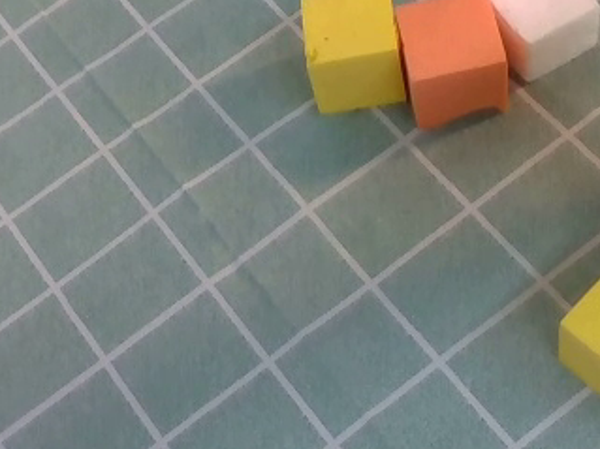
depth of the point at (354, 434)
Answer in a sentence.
The camera sees the point at (354, 434) at a depth of 0.410 m.
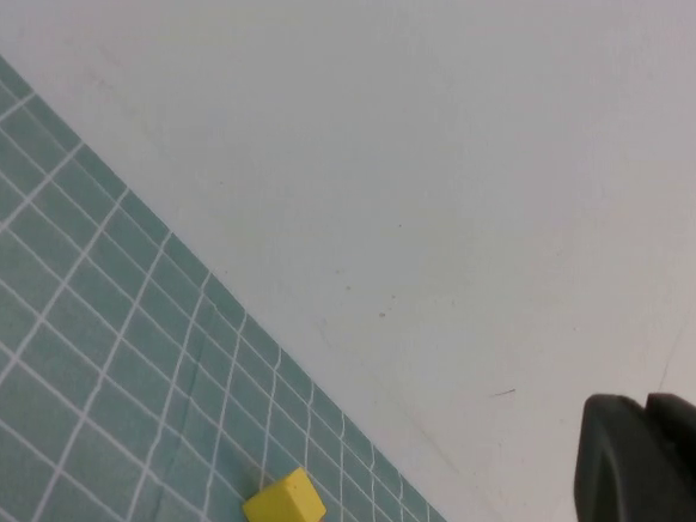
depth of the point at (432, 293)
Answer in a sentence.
The camera sees the point at (432, 293) at a depth of 0.692 m.
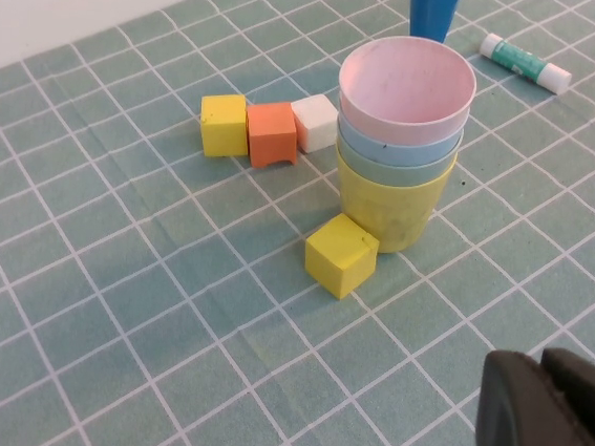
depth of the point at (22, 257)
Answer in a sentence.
The camera sees the point at (22, 257) at a depth of 0.470 m.
